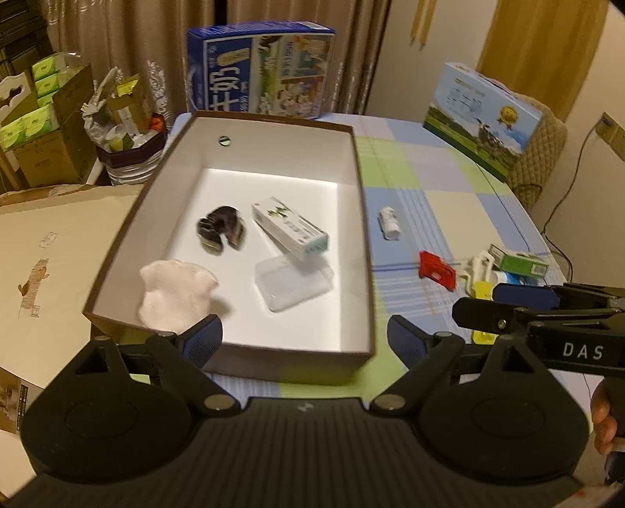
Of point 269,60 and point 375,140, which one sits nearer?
point 269,60

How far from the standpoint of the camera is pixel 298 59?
0.48 metres

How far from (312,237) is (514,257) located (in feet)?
1.08

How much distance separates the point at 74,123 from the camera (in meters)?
0.73

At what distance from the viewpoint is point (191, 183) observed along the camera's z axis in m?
0.43

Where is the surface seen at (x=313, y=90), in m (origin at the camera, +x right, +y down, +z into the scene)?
(0.015, -0.335, 0.556)

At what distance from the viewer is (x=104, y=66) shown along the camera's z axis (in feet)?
3.42

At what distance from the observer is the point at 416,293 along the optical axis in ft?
1.24

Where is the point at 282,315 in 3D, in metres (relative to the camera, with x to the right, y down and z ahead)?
(-0.028, 0.079, 0.334)

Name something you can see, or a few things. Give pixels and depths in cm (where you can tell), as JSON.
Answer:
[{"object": "clear flat plastic case", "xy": [293, 283]}, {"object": "white crumpled cloth wad", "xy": [175, 296], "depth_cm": 27.0}, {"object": "checked blue-green-cream tabletop", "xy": [437, 183], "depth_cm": 54.2}, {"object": "white-and-green rectangular carton", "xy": [289, 226], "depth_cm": 35.3}]

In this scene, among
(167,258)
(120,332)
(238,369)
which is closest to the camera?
(120,332)

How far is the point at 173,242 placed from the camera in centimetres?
37.3

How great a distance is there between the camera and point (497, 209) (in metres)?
0.52

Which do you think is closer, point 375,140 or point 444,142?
point 375,140

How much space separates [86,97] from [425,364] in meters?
1.33

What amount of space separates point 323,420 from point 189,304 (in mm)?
253

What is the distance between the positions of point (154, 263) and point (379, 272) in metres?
0.28

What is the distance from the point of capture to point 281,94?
523mm
